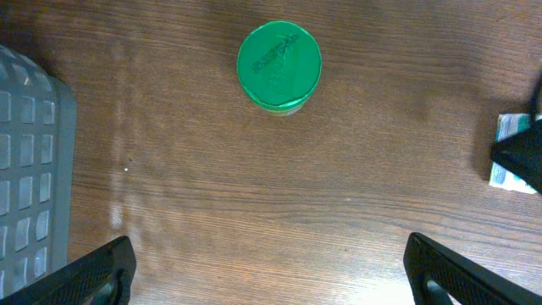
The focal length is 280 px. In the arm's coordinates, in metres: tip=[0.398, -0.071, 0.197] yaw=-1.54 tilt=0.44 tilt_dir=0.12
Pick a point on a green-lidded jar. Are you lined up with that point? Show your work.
Green-lidded jar: at (279, 58)
Where the gripper would land: (278, 181)
Error right in the image ≈ 0.002 m
Error up in the image ≈ 0.105 m
Image right, in the arm's axes = (cos(yaw), sin(yaw)) = (cos(-1.54), sin(-1.54)) = (0.031, -1.000)
Image up, in the arm's axes = (-sin(yaw), cos(yaw)) = (1.000, 0.031)
Move = error right · image right + error up · image up = 0.002 · (0.031, -1.000) + 0.105 · (1.000, 0.031) = (0.105, 0.001) m
Goal = tip + move = (0.398, -0.071) + (0.105, 0.001) = (0.503, -0.070) m
Length of the move = √(0.105² + 0.001²) = 0.105 m
Lined up (within 0.02 m)? 0.105 ≥ 0.02, so no
